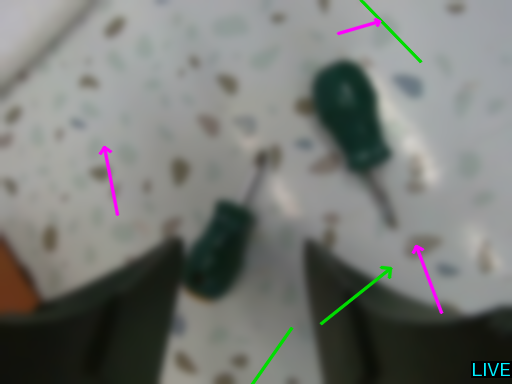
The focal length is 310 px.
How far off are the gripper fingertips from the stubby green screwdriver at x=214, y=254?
3.8 centimetres.

